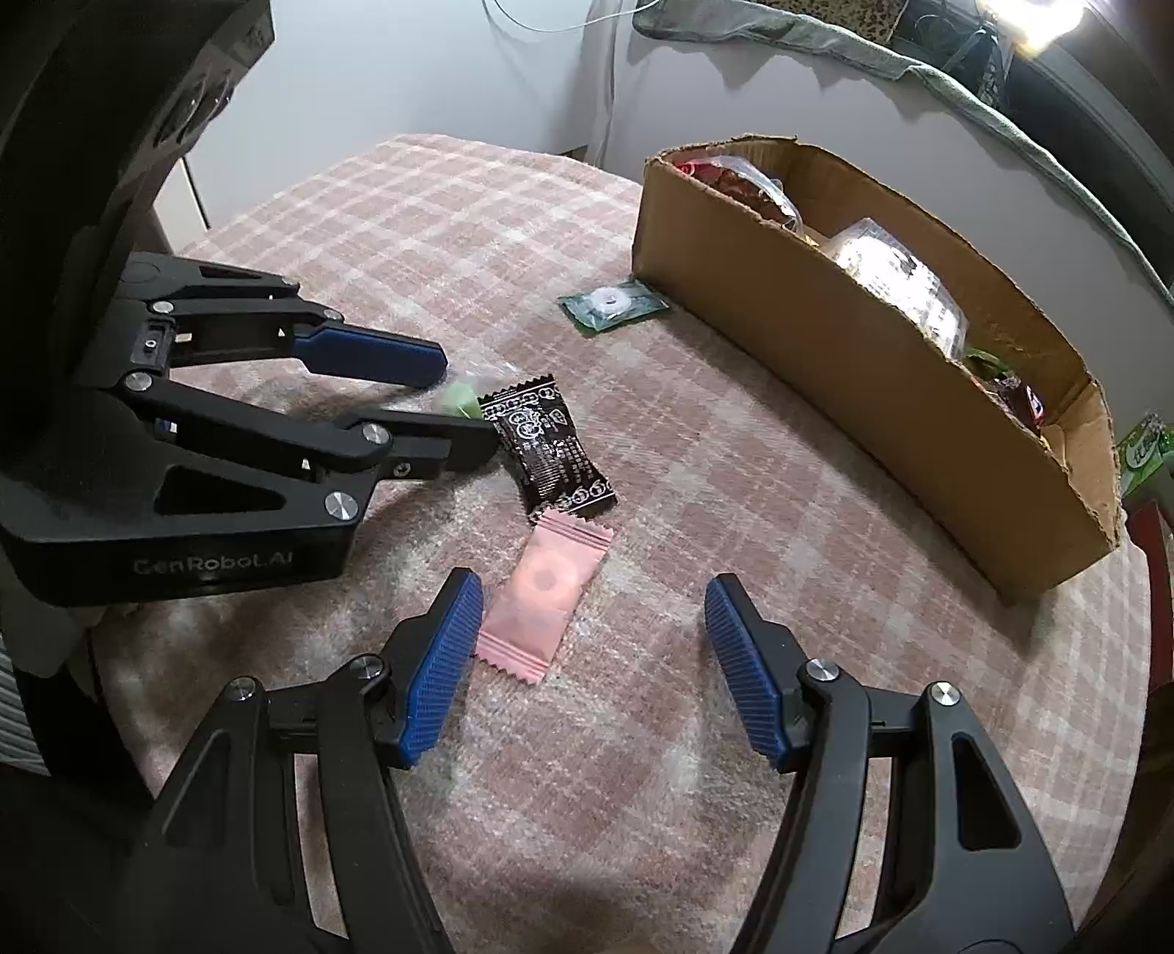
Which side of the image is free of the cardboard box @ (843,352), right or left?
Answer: left
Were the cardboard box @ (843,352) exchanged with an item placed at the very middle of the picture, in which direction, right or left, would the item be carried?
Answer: right
